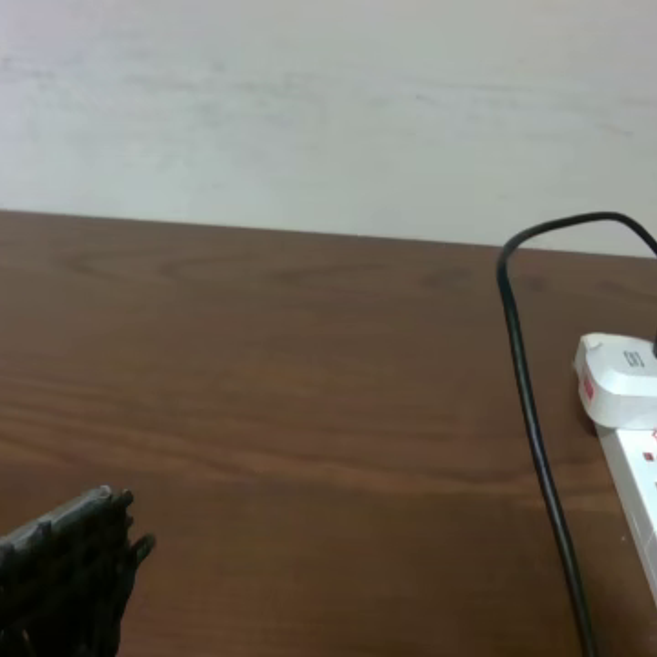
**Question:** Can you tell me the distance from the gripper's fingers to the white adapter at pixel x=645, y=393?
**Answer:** 268 millimeters.

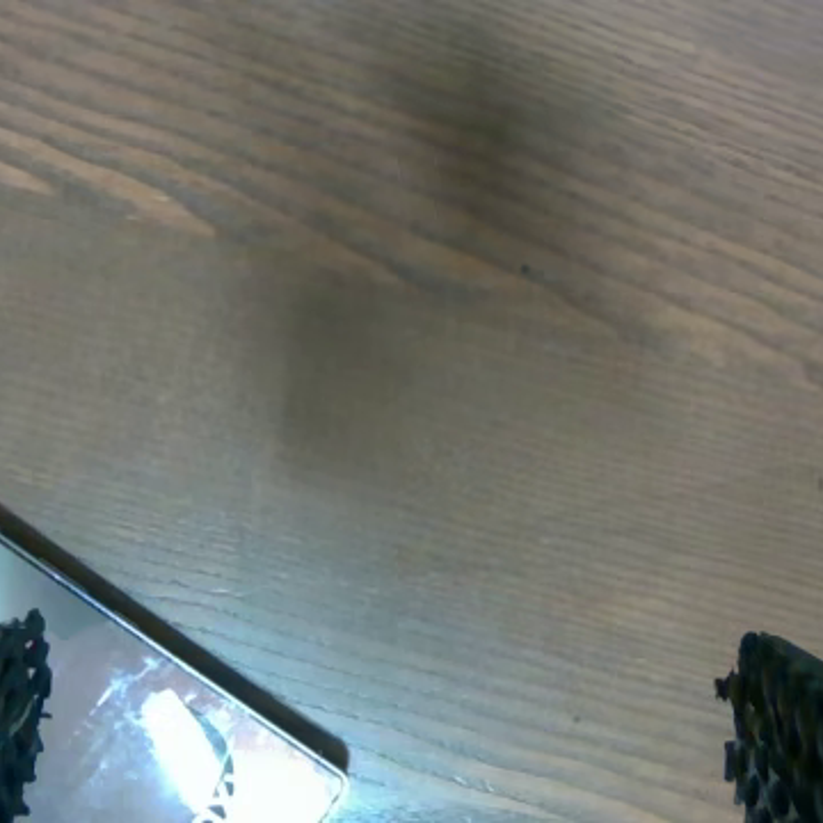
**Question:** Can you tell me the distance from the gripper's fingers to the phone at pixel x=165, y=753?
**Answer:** 190 millimeters.

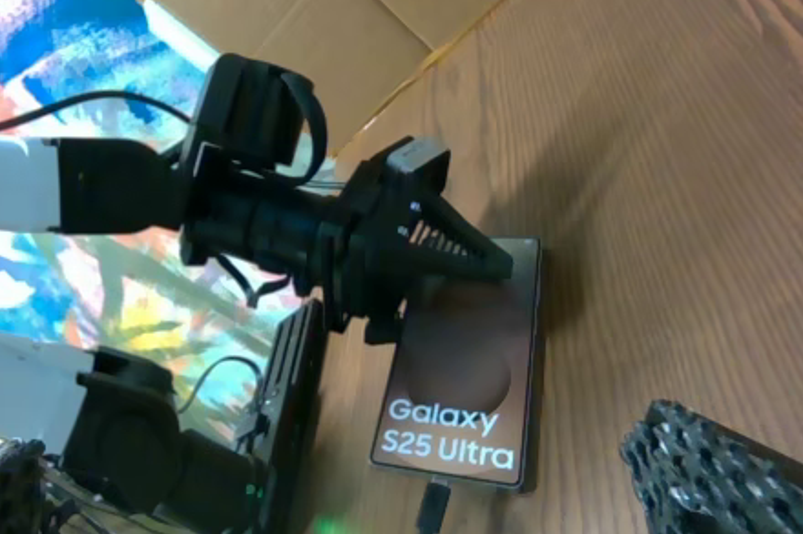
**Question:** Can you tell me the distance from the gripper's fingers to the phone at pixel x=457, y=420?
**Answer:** 234 millimeters.

